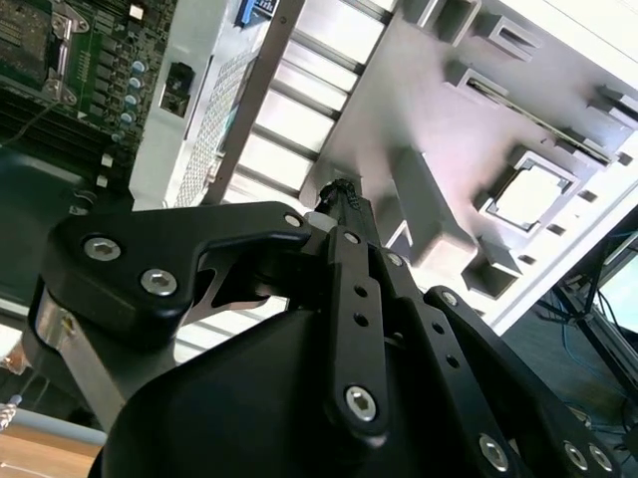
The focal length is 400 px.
The camera sees the surface at column 377, row 205 at a depth of 14.1 inches.
The camera sees the surface at column 252, row 170 at a depth of 13.8 inches.
The camera sees the surface at column 117, row 269 at a depth of 2.9 inches.
The camera sees the surface at column 530, row 434 at a depth of 3.4 inches.
The camera sees the surface at column 370, row 20 at a depth of 11.2 inches.
The camera sees the surface at column 507, row 44 at a depth of 10.4 inches.
